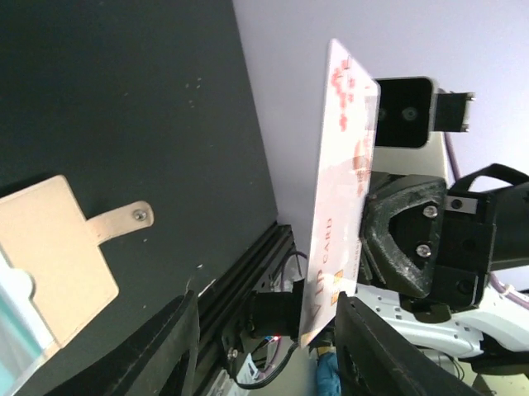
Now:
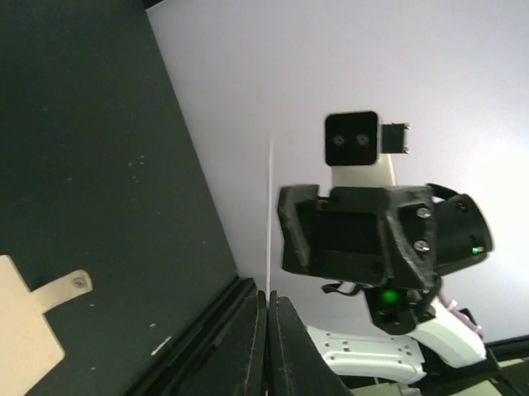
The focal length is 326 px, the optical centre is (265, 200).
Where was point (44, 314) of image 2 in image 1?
[99, 246]
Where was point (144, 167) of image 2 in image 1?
[200, 91]
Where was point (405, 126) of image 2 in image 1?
moved
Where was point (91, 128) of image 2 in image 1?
[149, 35]
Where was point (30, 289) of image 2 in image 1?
[86, 218]
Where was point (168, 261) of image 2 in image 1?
[217, 199]
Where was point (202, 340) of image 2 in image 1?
[244, 285]
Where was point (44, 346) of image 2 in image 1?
[99, 280]
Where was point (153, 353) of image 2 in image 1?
[199, 295]
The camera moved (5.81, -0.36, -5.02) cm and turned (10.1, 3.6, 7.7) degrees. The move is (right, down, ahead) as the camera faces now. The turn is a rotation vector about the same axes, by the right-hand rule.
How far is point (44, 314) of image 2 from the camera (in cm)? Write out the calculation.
Match in image 1: (99, 246)
Lens distortion: small
Corrected for the turn = (99, 246) rotated by (-10.1, -3.6, -7.7) degrees = (76, 335)
Parallax in x = 76 - 44 = 32 px
Pixels from centre = 76 - 265 = -189 px
Depth = (focal length * move right - pixels from centre * move ahead) / parallax = (326 * 5.81 - (-189) * (-5.02)) / 32 = (1894.06 - 948.78) / 32 = 945.28 / 32 = 29.5 cm
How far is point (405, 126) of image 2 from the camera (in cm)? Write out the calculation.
Match in image 1: it moved, so can't triangulate
Depth: about 24.1 cm
